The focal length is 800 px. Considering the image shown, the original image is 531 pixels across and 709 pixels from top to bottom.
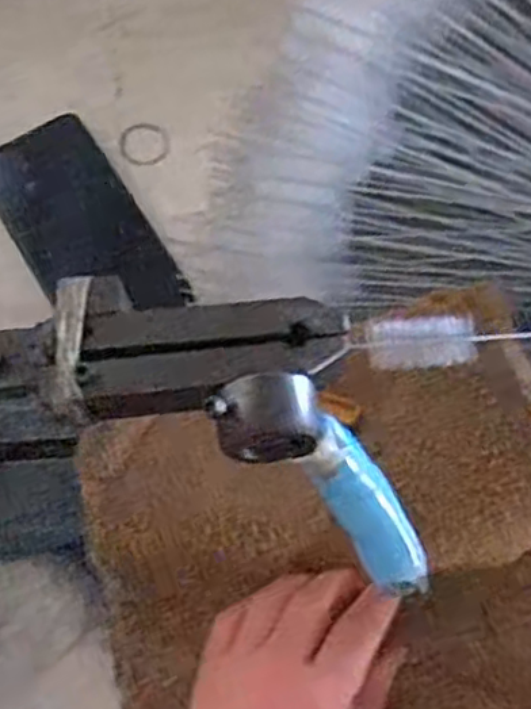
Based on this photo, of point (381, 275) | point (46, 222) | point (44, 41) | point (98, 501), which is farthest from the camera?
point (44, 41)

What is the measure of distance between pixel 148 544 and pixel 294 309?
0.151 m

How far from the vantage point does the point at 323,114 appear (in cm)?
43.5

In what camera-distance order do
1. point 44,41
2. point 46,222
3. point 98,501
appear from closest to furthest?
point 98,501 → point 46,222 → point 44,41

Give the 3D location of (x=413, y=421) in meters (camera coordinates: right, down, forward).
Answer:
(0.074, 0.035, 0.400)

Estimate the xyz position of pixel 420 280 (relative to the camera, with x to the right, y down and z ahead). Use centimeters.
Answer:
(8.3, -3.8, 43.6)

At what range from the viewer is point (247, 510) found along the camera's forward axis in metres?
0.387

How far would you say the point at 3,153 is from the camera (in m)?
0.522

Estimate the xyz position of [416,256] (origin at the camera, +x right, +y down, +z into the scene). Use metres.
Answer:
(0.081, -0.051, 0.437)

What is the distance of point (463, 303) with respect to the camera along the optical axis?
1.393 ft

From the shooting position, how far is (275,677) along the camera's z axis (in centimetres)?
34.4

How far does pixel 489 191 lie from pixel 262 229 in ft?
0.415

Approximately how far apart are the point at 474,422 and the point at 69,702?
0.834 ft

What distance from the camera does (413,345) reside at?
0.319 metres

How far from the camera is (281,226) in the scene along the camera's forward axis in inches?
17.43

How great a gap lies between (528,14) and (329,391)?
0.861 ft

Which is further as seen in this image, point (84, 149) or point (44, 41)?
point (44, 41)

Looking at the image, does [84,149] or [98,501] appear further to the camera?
[84,149]

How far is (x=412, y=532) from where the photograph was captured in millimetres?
351

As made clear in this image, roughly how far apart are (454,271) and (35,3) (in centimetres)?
36.4

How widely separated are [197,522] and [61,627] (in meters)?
0.104

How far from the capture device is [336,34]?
0.434 meters

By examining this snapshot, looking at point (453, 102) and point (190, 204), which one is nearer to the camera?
point (453, 102)
